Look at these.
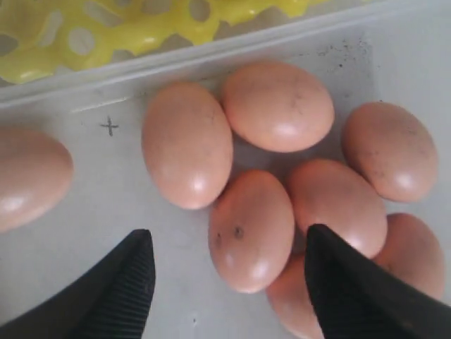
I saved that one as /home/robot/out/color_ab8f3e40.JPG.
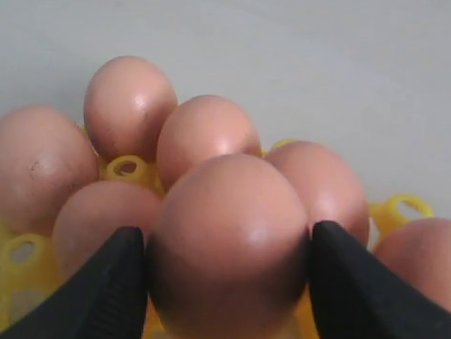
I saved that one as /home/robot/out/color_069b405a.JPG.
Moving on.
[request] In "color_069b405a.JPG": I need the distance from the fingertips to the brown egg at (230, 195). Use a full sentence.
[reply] The gap between the jaw tips and the brown egg at (230, 195) is about 0.9 inches.
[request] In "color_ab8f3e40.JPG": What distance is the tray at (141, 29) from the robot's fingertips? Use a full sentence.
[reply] From the end effector fingertips to the tray at (141, 29) it is 3.9 inches.
